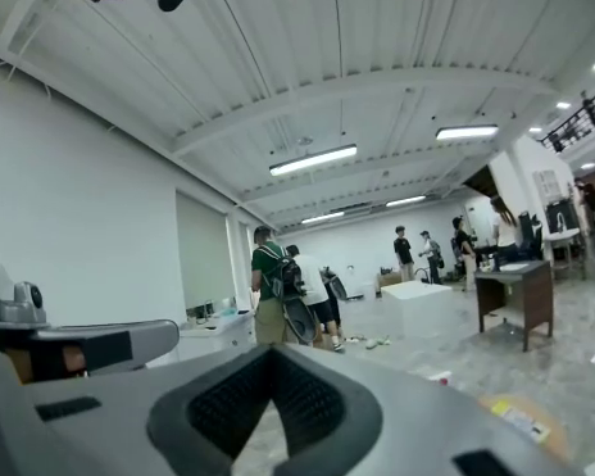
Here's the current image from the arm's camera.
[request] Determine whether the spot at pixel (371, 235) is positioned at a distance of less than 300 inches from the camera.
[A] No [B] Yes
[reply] [B]
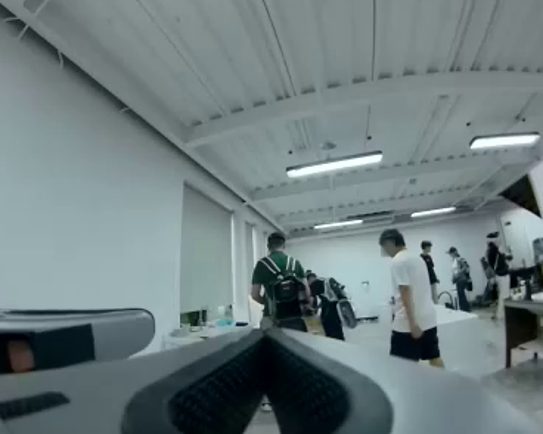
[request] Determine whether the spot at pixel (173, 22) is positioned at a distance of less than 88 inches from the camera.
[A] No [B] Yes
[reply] [B]
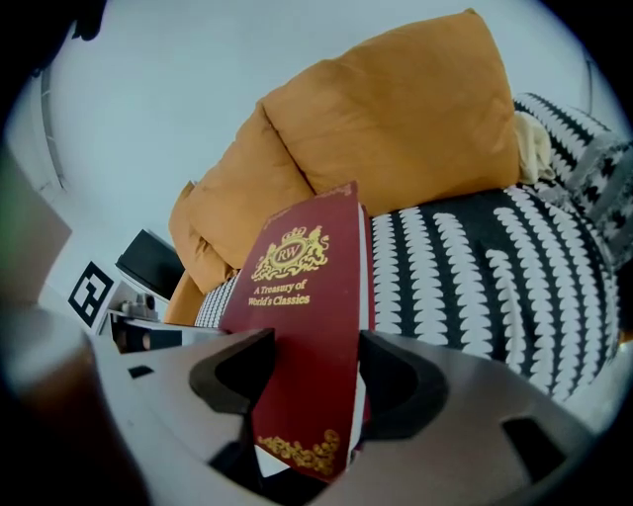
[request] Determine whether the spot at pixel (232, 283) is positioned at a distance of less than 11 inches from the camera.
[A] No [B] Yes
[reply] [A]
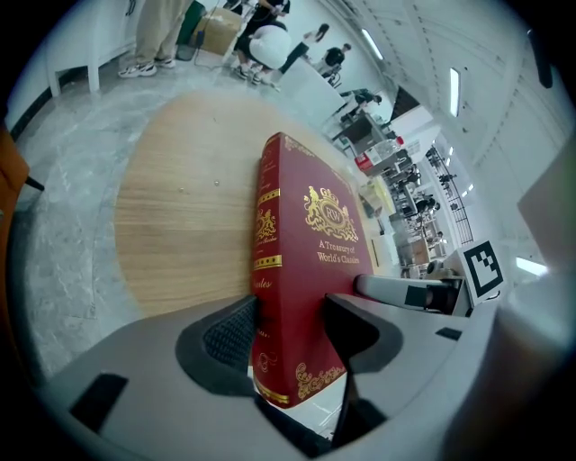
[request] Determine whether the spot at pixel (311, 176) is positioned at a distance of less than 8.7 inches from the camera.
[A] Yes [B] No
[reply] [A]
